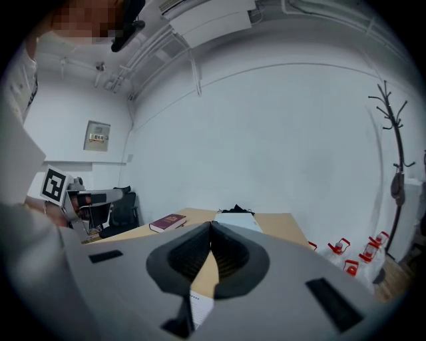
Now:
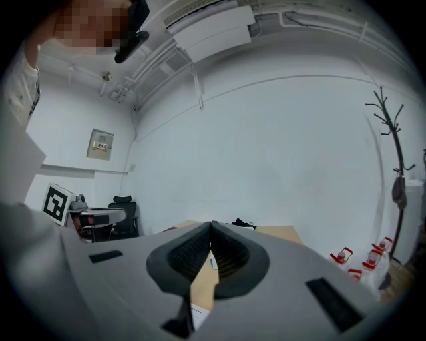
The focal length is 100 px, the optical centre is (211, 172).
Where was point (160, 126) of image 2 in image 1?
[157, 114]
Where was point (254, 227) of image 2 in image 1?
[252, 213]
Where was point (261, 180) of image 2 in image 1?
[260, 166]
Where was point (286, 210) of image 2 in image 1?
[284, 197]
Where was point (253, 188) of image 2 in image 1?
[251, 175]
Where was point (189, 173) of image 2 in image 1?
[187, 160]
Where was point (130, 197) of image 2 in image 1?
[129, 187]
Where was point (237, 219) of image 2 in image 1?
[236, 206]
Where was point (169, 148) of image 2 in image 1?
[166, 136]
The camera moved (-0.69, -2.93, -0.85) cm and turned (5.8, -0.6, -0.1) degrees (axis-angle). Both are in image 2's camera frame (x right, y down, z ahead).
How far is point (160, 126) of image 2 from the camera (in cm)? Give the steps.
In image 1: (157, 114)
Lens distortion: too large to triangulate
Depth by eye ~ 141.7 cm
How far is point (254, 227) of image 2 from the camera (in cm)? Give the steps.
In image 1: (252, 213)
Lens distortion: too large to triangulate
Depth by eye ~ 70.0 cm
